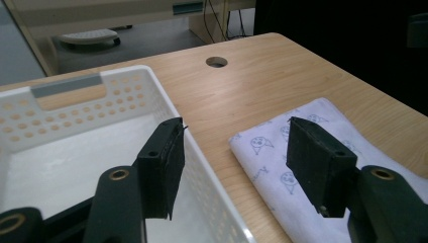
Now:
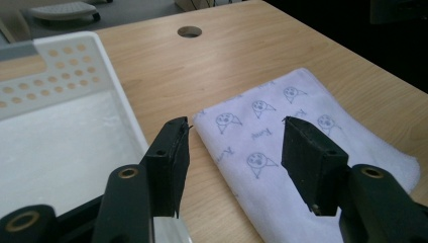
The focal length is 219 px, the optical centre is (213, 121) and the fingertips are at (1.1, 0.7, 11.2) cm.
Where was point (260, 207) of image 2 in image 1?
[296, 219]
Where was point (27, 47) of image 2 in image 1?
[95, 77]
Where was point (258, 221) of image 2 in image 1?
[294, 231]
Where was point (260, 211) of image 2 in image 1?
[296, 222]
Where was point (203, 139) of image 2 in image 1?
[239, 159]
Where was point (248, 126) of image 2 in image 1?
[279, 148]
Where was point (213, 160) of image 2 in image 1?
[249, 178]
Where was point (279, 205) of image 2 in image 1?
[313, 218]
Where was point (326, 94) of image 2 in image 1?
[345, 122]
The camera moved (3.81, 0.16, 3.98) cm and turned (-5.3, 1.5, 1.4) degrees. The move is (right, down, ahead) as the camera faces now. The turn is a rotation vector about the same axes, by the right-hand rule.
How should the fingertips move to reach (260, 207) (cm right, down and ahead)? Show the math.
Match in image 1: (296, 219)
Lens distortion: small
With the camera's turn undone = (296, 219) rotated by (5.3, -1.5, -1.4) degrees = (289, 193)
Parallax in x = 289 - 260 = 29 px
Pixels from centre = 289 - 213 = 76 px
Depth = (focal length * move right - pixels from centre * move ahead) / parallax = (219 * 3.81 - 76 * 3.98) / 29 = (834.39 - 302.48) / 29 = 531.91 / 29 = 18.3 cm
Right of the camera = (x - centre x) * depth / focal length = (260 - 213) * 18.3 / 219 = 3.9 cm
Down from the camera = (y - centre y) * depth / focal length = (207 - 121) * 18.3 / 219 = 7.2 cm
Offset = (right, down, depth) - fingertips = (3.9, 7.2, 18.3) - (1.1, 0.7, 11.2) = (2.8, 6.5, 7.1) cm
Between the fingers? no
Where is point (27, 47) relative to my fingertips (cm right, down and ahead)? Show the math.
Match in image 1: (95, 77)
Lens distortion: small
With the camera's turn undone = (95, 77) rotated by (5.3, -1.5, -1.4) degrees = (83, 58)
Parallax in x = 83 - 27 = 56 px
Pixels from centre = 83 - 213 = -130 px
Depth = (focal length * move right - pixels from centre * move ahead) / parallax = (219 * 3.81 - (-130) * 3.98) / 56 = (834.39 - (-517.4)) / 56 = 1351.79 / 56 = 24.1 cm
Right of the camera = (x - centre x) * depth / focal length = (27 - 213) * 24.1 / 219 = -20.5 cm
Down from the camera = (y - centre y) * depth / focal length = (47 - 121) * 24.1 / 219 = -8.1 cm
Offset = (right, down, depth) - fingertips = (-20.5, -8.1, 24.1) - (1.1, 0.7, 11.2) = (-21.6, -8.8, 12.9) cm
Between the fingers? no
